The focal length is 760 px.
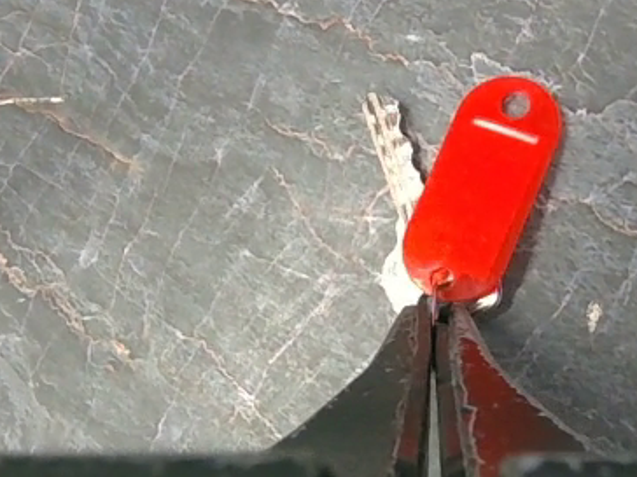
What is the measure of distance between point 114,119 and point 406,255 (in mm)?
85

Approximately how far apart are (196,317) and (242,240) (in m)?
0.020

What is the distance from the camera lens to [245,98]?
0.590ft

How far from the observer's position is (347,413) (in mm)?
91

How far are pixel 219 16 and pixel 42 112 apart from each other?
0.053m

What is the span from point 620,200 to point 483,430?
0.079 metres

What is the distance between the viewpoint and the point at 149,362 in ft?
0.598

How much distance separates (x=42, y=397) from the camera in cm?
19.3

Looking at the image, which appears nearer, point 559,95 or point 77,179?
point 559,95

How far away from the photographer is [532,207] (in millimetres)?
150

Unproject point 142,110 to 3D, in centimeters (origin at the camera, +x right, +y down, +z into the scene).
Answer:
(-4.1, -3.1, 19.1)

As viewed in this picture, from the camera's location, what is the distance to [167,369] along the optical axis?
180 mm

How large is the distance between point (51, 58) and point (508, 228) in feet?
0.416

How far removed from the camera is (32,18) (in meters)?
0.208

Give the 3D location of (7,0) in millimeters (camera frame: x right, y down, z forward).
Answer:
(-79, -62, 212)

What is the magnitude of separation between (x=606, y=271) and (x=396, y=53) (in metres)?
0.066

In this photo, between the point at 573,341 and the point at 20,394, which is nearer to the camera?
the point at 573,341

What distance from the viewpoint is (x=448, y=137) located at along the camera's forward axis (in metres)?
0.153

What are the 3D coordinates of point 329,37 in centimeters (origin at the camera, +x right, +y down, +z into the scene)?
(0.3, -4.6, 17.3)

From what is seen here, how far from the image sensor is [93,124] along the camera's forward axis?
0.644 ft

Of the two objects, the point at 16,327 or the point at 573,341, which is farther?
the point at 16,327
